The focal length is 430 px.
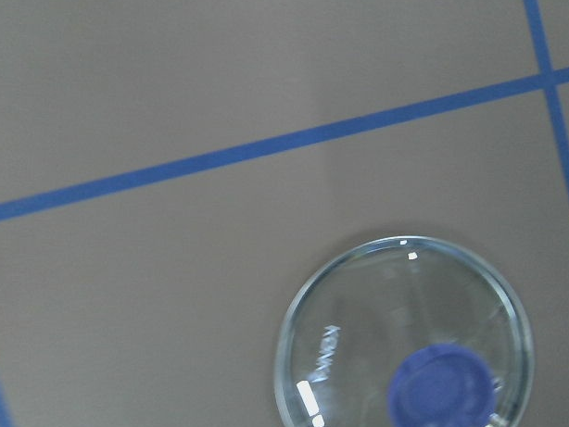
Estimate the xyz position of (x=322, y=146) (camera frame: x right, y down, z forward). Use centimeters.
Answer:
(2.4, -4.3, 27.7)

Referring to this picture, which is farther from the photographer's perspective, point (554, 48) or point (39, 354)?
point (554, 48)

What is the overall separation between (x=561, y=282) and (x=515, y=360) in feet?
0.207

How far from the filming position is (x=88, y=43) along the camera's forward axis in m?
0.258

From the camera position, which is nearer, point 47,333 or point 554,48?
point 47,333

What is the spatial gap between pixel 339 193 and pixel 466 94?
0.107 m

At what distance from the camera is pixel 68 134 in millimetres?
259

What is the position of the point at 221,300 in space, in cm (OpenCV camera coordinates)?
(-4.0, 5.6, 27.4)

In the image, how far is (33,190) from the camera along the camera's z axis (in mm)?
259

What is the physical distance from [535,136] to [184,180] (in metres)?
0.236

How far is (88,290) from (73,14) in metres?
0.166

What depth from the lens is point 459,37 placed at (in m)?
0.283

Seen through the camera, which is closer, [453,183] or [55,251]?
[55,251]

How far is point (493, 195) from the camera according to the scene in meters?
0.291

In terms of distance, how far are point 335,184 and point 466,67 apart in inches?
4.60

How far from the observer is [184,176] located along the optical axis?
268mm

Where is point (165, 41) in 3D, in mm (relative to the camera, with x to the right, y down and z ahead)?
(-72, -105, 263)

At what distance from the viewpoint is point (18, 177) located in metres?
0.257

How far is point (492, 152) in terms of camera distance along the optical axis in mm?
289

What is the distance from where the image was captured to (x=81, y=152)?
0.261 meters

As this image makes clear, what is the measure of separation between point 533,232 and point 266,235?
18.4 centimetres
